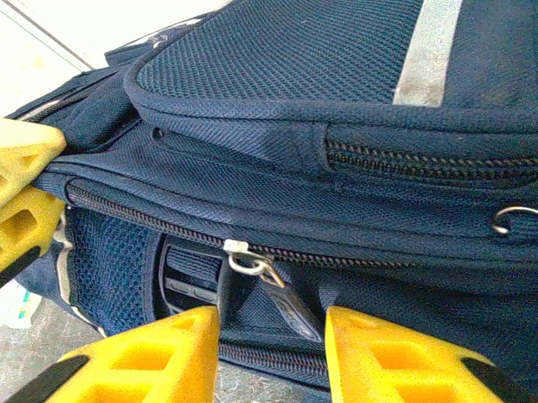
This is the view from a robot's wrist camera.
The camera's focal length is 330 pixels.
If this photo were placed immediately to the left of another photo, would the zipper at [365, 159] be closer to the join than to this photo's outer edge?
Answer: yes
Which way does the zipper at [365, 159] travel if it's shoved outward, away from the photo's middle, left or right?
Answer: right
